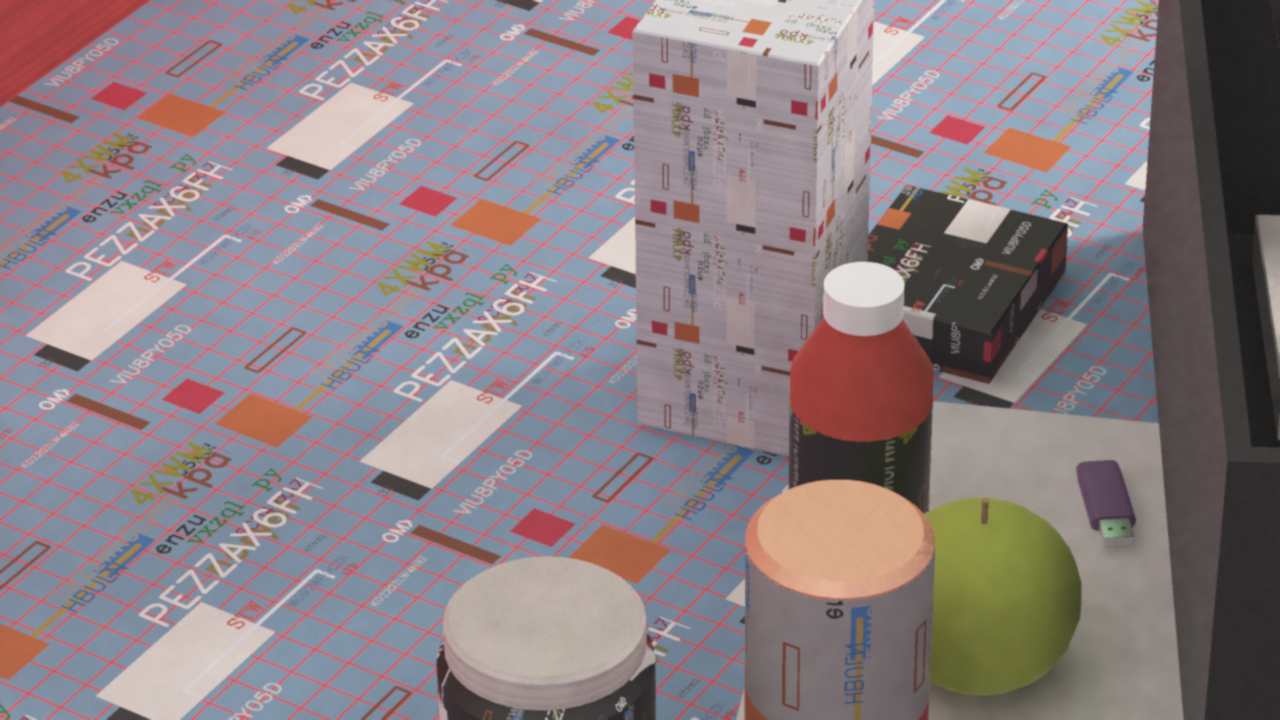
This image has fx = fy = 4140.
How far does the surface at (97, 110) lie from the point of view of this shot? The depth is 1.90 m.
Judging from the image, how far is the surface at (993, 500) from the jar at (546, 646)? Best guess: 0.21 m.
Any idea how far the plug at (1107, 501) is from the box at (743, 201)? Close to 0.19 m.
